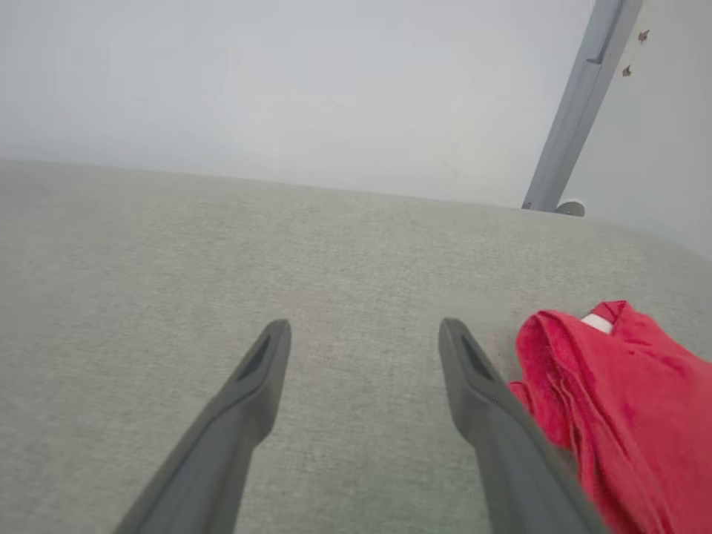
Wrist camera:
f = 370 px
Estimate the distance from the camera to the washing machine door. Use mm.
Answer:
Not in frame.
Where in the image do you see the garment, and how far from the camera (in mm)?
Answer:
x=660, y=423, 161 millimetres
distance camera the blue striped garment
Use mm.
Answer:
Not found.
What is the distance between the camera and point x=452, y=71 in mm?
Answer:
457
